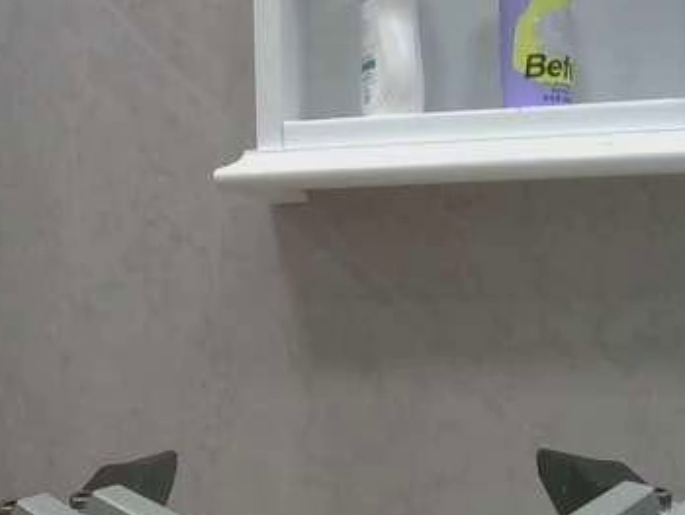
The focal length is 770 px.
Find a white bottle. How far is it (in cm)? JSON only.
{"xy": [390, 63], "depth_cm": 48.7}
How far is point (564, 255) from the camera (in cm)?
54.0
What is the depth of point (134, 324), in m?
0.610
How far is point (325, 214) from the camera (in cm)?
57.4
